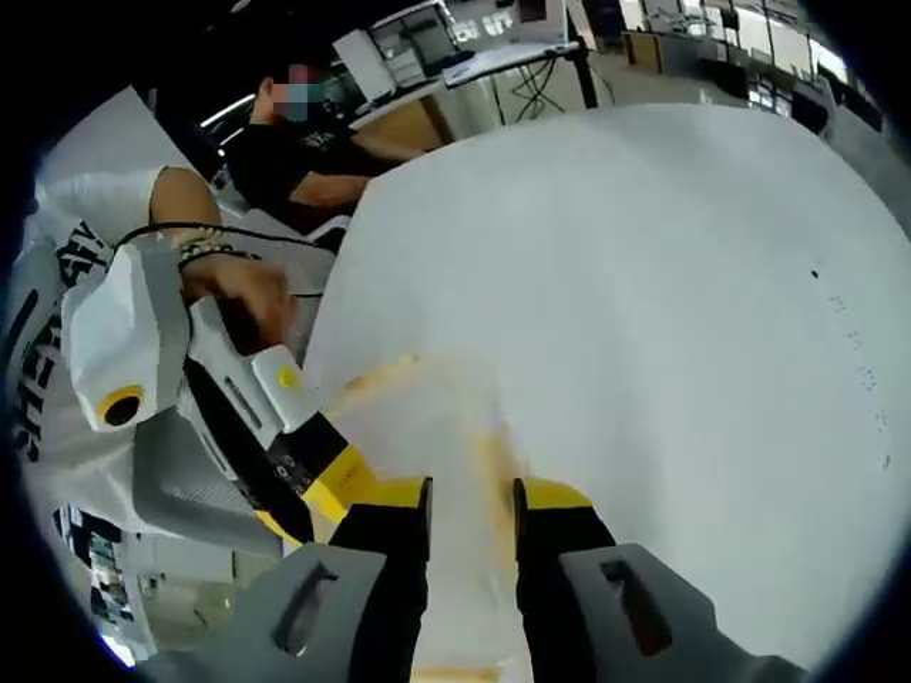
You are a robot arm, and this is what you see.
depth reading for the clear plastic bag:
22.5cm
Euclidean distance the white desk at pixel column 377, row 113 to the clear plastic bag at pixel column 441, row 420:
196.6cm
